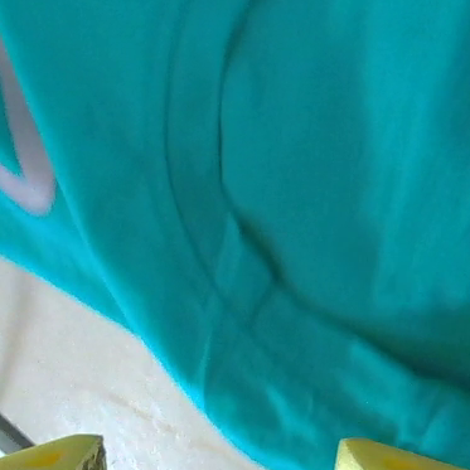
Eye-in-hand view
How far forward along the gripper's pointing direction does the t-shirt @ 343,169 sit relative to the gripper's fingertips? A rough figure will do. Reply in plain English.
Looking down the gripper's axis, the fingertips are behind the t-shirt @ 343,169 by 0.07m.

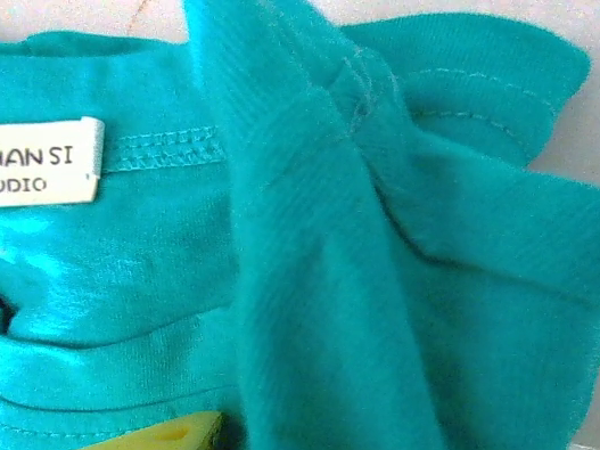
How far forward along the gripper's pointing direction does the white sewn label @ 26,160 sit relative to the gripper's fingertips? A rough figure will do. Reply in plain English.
Looking down the gripper's axis, the fingertips are behind the white sewn label @ 26,160 by 0.03m.

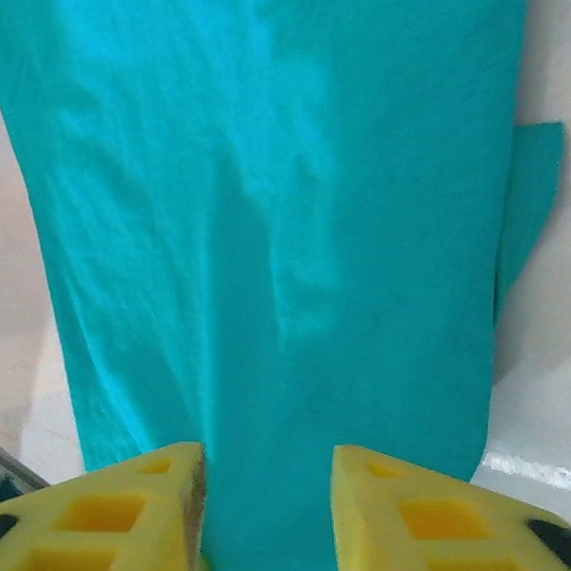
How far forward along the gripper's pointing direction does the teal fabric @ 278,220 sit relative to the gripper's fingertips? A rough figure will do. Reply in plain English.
Looking down the gripper's axis, the fingertips are behind the teal fabric @ 278,220 by 0.13m.

